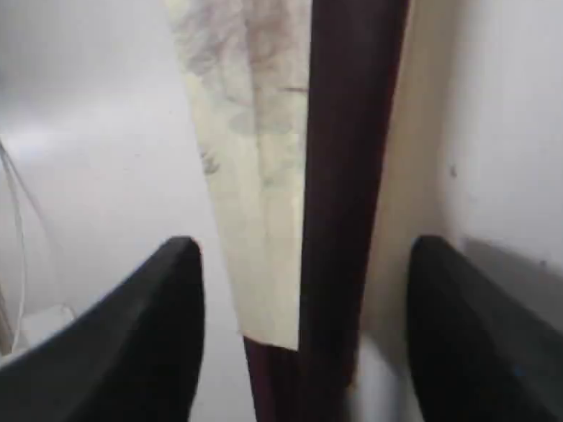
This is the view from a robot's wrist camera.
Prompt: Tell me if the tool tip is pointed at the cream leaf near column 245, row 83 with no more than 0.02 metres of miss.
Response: nope

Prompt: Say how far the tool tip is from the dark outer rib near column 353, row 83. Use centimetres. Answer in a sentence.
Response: The distance separating the dark outer rib near column 353, row 83 from the fingertips is 3.9 centimetres.

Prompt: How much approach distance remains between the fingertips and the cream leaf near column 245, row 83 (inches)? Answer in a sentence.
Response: The forward offset of the cream leaf near column 245, row 83 from the gripper's fingertips along the tool axis is 1.0 inches.

